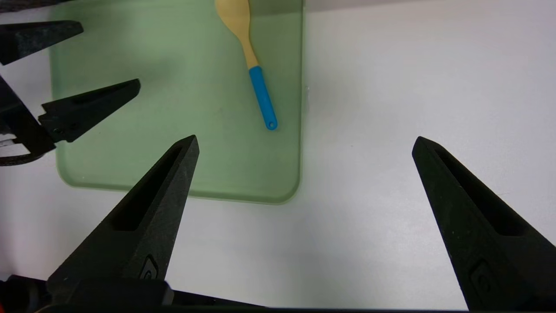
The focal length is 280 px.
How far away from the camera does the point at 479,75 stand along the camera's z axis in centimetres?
28.8

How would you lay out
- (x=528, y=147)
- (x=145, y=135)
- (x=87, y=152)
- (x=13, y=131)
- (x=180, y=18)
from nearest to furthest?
1. (x=13, y=131)
2. (x=528, y=147)
3. (x=180, y=18)
4. (x=145, y=135)
5. (x=87, y=152)

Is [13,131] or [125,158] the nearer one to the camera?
[13,131]

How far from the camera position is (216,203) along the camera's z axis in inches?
14.83

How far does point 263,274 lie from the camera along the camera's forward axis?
0.37 m

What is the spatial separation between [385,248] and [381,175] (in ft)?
0.28

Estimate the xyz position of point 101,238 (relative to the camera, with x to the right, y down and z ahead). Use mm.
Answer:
(-45, 20, 70)

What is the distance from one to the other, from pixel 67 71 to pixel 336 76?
1.313 feet

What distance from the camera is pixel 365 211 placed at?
328 mm

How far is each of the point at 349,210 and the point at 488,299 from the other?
26.4cm

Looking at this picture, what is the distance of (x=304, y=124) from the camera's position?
1.110ft

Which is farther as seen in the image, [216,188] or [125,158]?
[125,158]

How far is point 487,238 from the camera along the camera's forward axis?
2.84 inches

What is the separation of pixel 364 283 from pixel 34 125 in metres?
0.35

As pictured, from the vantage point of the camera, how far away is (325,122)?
332mm

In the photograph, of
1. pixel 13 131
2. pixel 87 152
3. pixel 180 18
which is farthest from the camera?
pixel 87 152

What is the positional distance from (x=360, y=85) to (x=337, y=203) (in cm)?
13.9

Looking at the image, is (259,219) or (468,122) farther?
(259,219)

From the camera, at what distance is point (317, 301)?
352mm

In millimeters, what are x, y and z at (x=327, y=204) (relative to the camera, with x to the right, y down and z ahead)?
(56, 56, 339)

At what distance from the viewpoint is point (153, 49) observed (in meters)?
0.38

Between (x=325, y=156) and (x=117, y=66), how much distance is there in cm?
31.8

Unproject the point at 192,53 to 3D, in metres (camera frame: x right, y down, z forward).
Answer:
(-0.115, -0.136, 0.366)
